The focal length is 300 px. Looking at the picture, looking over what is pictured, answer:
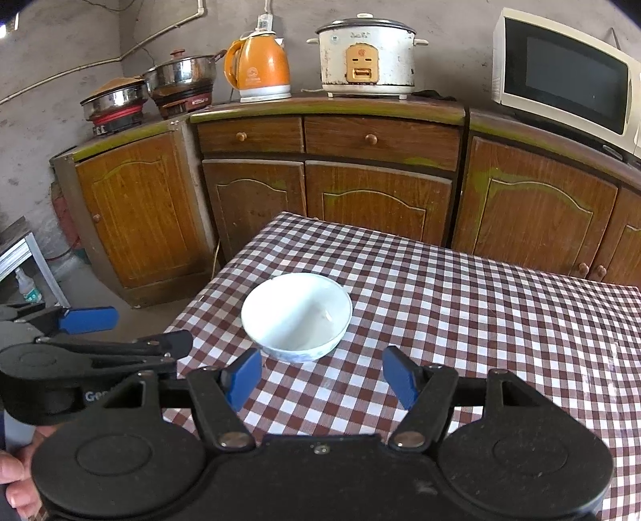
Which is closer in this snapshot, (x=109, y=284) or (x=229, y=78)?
(x=229, y=78)

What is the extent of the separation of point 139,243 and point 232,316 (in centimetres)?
74.5

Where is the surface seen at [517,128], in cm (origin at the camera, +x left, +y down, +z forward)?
(-38.7, -30.0, 43.7)

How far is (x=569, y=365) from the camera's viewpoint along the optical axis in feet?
1.01

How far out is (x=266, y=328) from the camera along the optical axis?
14.32 inches

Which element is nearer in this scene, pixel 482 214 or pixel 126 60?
pixel 482 214

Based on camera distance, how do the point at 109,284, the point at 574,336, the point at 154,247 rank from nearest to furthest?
the point at 574,336 → the point at 154,247 → the point at 109,284

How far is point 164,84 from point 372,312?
105.2cm

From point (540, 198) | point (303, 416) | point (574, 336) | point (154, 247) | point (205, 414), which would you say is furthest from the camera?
point (154, 247)

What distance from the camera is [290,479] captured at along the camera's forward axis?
0.149ft

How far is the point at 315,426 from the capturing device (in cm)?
29.5

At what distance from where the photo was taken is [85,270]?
51.91 inches

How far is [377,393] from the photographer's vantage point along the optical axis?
32.2 centimetres

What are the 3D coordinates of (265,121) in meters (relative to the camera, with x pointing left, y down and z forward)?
(0.145, -0.409, 0.682)

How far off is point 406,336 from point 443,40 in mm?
984

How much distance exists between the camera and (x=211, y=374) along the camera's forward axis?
0.286 ft

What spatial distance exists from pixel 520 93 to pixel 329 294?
1.952ft

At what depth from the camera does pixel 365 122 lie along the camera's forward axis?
23.11 inches

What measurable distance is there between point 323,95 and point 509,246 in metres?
0.62

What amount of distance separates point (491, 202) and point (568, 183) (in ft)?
0.63

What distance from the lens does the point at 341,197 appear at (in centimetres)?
73.0

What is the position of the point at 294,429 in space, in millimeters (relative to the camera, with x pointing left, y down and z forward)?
(29, 162, 294)
